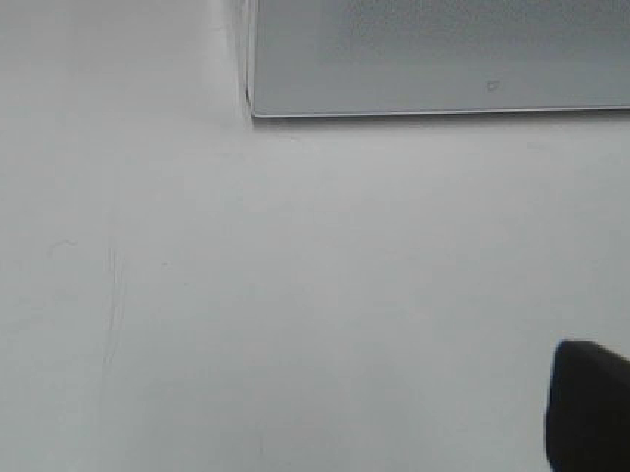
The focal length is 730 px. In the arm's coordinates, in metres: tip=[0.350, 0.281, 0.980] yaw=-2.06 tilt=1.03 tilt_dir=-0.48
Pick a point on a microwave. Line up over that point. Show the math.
Microwave: pixel (376, 9)
Where the gripper would land: below the picture
Offset right in the picture ~ 0.076 m
Offset up in the picture ~ 0.354 m
Picture right, in the arm's axes = (cos(yaw), sin(yaw)) = (cos(-2.06), sin(-2.06)) = (-0.470, -0.883)
Picture up, in the arm's axes = (-sin(yaw), cos(yaw)) = (0.883, -0.470)
Move = offset right * picture right + offset up * picture up = 0.076 * (-0.470, -0.883) + 0.354 * (0.883, -0.470) = (0.277, -0.233) m
Goal = tip + move = (0.350, 0.281) + (0.277, -0.233) = (0.627, 0.048) m
Distance to move = sqrt(0.277**2 + (-0.233)**2) = 0.362 m
Lined up before moving (within 0.02 m)? 0.362 >= 0.02, so no
